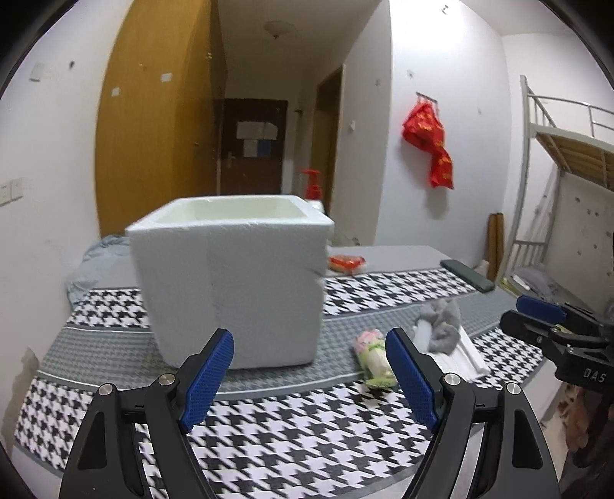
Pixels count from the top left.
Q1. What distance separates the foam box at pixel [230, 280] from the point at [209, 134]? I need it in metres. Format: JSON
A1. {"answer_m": 2.74}

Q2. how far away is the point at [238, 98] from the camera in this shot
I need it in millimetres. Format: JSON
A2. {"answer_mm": 2955}

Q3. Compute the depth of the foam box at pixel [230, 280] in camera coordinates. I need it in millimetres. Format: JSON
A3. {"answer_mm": 189}

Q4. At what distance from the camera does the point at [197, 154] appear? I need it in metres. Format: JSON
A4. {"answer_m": 1.76}

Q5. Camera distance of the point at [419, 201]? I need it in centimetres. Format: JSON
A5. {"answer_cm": 150}

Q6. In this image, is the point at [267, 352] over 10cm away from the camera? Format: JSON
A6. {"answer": true}

